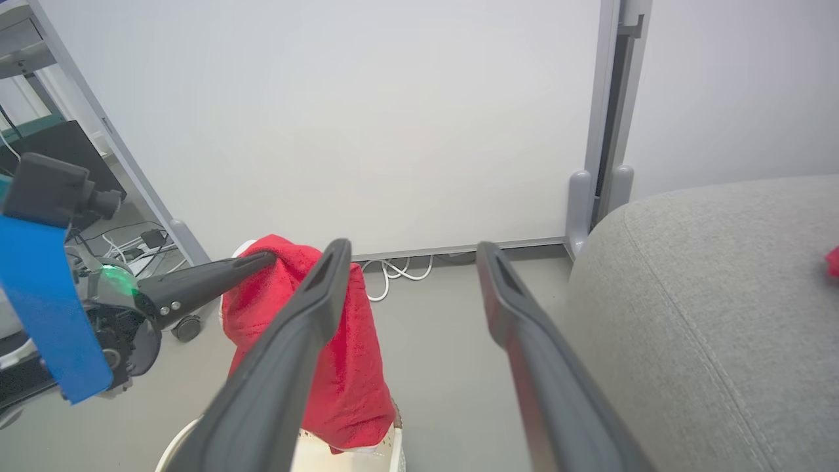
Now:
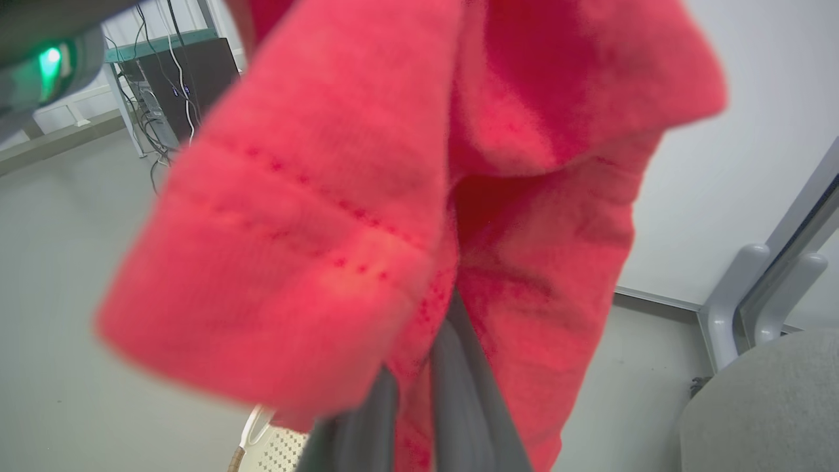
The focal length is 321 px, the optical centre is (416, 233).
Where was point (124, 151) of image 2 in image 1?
out of view
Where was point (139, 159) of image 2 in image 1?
out of view
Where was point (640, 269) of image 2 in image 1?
[507, 221]
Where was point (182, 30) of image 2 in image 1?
[19, 123]
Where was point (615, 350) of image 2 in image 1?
hidden
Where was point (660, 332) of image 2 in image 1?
[543, 270]
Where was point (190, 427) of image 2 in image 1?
out of view
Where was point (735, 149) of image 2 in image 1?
[530, 101]
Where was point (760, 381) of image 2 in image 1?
[585, 261]
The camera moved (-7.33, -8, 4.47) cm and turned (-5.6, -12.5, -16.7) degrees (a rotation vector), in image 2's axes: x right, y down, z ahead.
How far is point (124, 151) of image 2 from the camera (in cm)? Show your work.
In image 1: out of view, so can't triangulate
Depth by eye ≈ 173.4 cm
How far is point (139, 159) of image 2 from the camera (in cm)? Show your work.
In image 1: out of view, so can't triangulate
Depth by eye ≈ 162.0 cm
